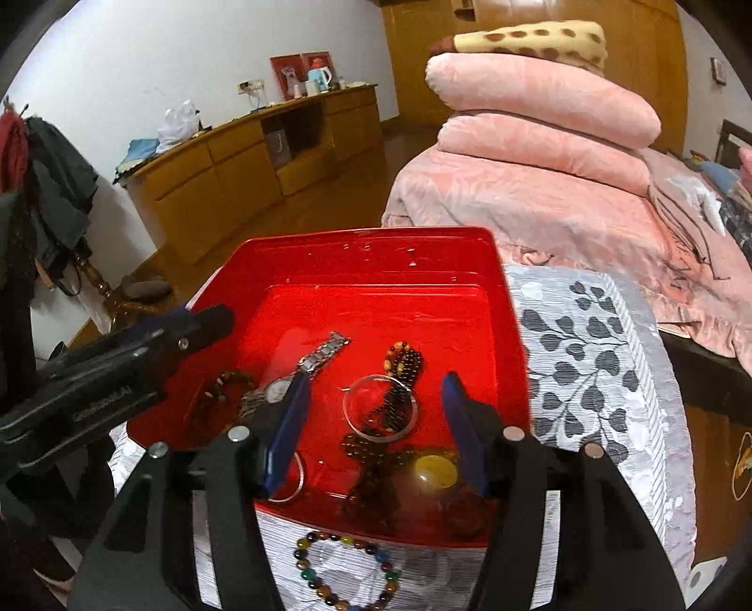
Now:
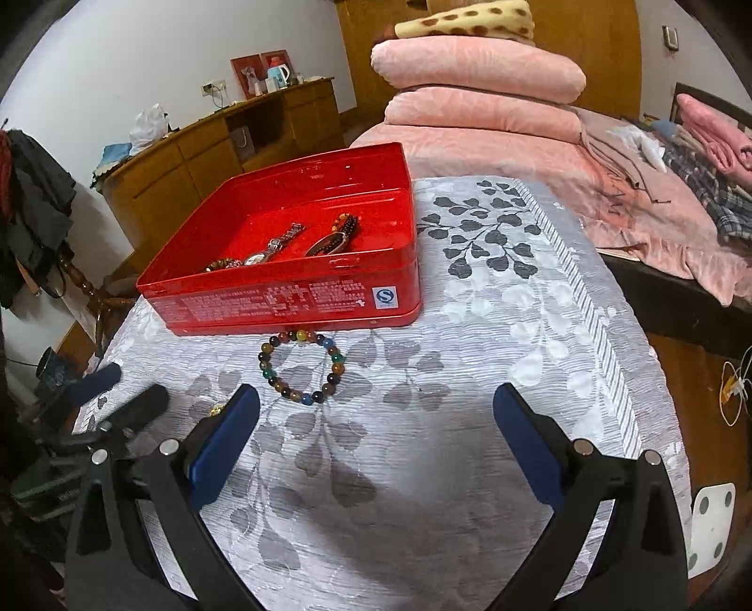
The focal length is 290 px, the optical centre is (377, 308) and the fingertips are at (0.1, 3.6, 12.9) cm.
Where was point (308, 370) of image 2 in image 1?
[355, 580]
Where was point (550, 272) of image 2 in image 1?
[639, 457]
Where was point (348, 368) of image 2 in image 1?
[402, 585]
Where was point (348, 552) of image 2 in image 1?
out of view
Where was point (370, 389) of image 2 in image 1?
[424, 607]
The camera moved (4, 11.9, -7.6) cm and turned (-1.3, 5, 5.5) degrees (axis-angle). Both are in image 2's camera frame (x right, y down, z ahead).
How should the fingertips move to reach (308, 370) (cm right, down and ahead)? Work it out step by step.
In image 1: (355, 580)
Lens distortion: too large to triangulate
Estimated depth: about 19.4 cm
Right of the camera: about -4.8 cm
Down from the camera: about 4.3 cm
Offset = (right, down, depth) - fingertips = (-4.8, 4.3, 19.4) - (0.1, 3.6, 12.9) = (-4.9, 0.7, 6.5) cm
Is that point where the fingertips would close? no
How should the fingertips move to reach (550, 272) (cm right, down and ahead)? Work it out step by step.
In image 1: (639, 457)
Lens distortion: too large to triangulate
Estimated depth: about 21.9 cm
Right of the camera: about 15.1 cm
Down from the camera: about -3.1 cm
Offset = (right, down, depth) - fingertips = (15.1, -3.1, 21.9) - (0.1, 3.6, 12.9) = (15.0, -6.7, 9.0) cm
Is that point where the fingertips would close? no
